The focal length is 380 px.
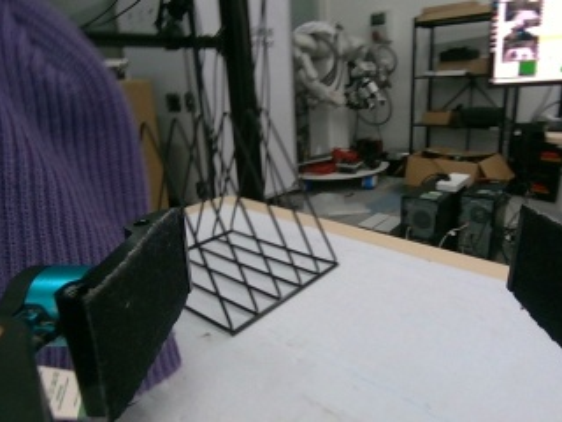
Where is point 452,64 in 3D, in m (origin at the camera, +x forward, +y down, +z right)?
(2.810, -1.122, 1.311)

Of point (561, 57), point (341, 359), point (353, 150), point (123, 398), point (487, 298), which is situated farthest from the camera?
point (353, 150)

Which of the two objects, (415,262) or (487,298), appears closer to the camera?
(487,298)

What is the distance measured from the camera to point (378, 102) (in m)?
2.92

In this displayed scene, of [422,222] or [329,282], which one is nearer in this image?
[329,282]

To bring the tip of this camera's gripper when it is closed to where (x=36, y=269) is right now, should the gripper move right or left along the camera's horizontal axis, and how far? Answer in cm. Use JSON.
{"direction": "left", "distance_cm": 6.5}

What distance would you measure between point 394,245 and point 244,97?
0.99 m

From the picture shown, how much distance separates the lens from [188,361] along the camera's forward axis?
311 mm

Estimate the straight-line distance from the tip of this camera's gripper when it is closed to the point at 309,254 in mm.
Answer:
359

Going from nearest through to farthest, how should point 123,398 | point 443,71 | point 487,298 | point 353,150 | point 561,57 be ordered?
point 123,398 → point 487,298 → point 561,57 → point 443,71 → point 353,150

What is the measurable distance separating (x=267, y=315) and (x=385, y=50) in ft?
10.98

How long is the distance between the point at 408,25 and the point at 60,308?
3530 millimetres

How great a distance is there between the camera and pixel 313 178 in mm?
2911

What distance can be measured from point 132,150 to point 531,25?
5.427 ft

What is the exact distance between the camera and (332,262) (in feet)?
1.47

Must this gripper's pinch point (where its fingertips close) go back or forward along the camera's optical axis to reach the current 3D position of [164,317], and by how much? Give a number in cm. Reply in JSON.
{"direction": "back", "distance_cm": 2.5}

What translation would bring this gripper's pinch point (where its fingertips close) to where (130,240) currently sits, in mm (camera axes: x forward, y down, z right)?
(-31, -2, -48)

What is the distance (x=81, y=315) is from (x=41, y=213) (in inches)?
6.25

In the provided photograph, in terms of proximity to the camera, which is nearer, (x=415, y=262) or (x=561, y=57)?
(x=415, y=262)

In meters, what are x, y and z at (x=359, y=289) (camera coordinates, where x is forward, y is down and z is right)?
(0.391, 0.081, 0.082)

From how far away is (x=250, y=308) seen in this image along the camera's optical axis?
0.38m

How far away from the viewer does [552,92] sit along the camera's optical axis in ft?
8.02

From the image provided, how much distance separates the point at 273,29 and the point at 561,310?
241.5 centimetres

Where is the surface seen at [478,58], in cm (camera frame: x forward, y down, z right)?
(271.9, -113.3, 147.3)

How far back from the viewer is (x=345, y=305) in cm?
36.6

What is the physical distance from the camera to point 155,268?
0.08 meters

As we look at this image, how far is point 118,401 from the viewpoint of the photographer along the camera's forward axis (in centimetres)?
6.9
